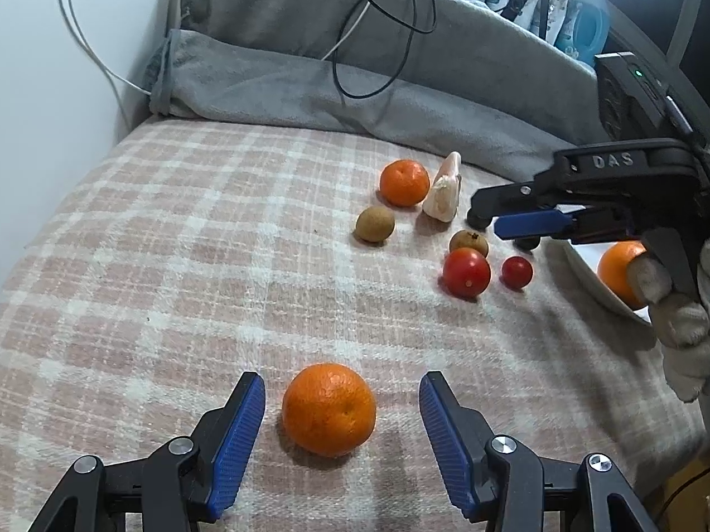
- If a card slides sideways across the lens and the large orange at (328,409) is still visible after the red cherry tomato at (465,270) is hidden, which side did the card come from, right or left?
A: right
B: left
- A: right
- If this were one lens of a stereo pair, which would show the smaller disparity between left and right images: the small brown fruit at (375,222) or the large orange at (328,409)?
A: the large orange
B: the small brown fruit
- B: the small brown fruit
- Measuring how far the red cherry tomato at (465,270) is from the large orange at (328,409), with the tape's end hooked on the large orange at (328,409), which way does the tape run across the photo: left or right?
A: right
B: left
- A: right
